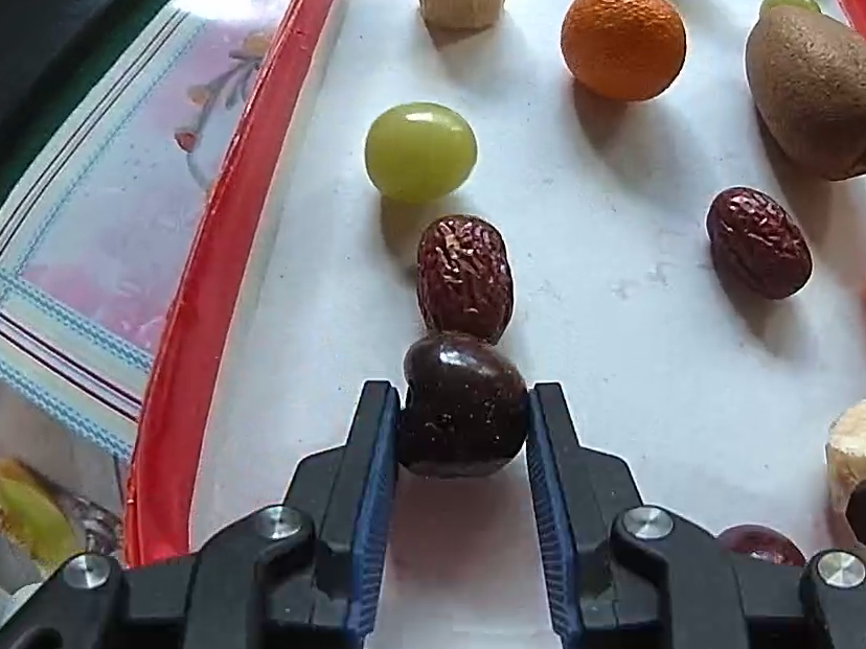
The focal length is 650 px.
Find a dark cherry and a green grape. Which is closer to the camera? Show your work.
Dark cherry: pixel (465, 407), depth ≈ 11.0 cm
Green grape: pixel (420, 153), depth ≈ 14.4 cm
Comparison: 11.0 < 14.4
Closer: dark cherry
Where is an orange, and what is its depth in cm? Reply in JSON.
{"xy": [622, 41], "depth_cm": 15.8}
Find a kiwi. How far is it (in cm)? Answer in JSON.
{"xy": [826, 98], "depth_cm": 15.9}
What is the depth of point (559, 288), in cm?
15.2
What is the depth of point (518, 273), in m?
0.152
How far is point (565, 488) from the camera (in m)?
0.087
